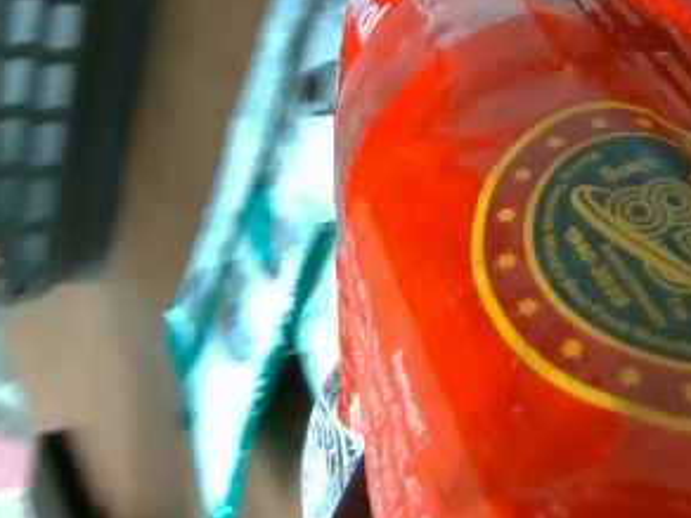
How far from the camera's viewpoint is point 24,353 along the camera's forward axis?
74.0 cm

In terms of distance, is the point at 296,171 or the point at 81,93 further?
the point at 81,93

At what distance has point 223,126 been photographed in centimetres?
40.4

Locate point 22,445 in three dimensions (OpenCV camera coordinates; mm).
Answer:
(-406, 234, 1051)

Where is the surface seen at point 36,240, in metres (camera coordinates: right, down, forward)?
(-0.193, -0.014, 0.511)

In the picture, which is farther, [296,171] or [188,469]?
[188,469]

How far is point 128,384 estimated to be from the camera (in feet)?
1.68

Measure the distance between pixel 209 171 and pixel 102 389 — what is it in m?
0.21

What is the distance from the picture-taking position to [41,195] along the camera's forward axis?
19.68 inches

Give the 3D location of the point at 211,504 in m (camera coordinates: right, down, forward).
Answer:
(-0.053, 0.100, 0.332)

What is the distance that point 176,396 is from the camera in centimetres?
44.7

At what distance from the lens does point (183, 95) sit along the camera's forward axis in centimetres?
45.0

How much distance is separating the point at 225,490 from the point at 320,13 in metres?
0.19

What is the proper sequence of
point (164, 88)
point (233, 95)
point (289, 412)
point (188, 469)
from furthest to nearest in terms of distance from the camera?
point (164, 88) > point (188, 469) > point (233, 95) > point (289, 412)

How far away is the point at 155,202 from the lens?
48.2cm

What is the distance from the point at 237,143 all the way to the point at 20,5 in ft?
0.59

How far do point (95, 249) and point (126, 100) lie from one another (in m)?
0.10

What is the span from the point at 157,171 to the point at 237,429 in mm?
221

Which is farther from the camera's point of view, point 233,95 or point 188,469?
point 188,469

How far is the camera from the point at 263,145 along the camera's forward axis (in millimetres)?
312

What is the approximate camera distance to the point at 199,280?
0.39 meters

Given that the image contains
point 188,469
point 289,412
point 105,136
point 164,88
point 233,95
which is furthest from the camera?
point 105,136

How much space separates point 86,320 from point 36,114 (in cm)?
17.2
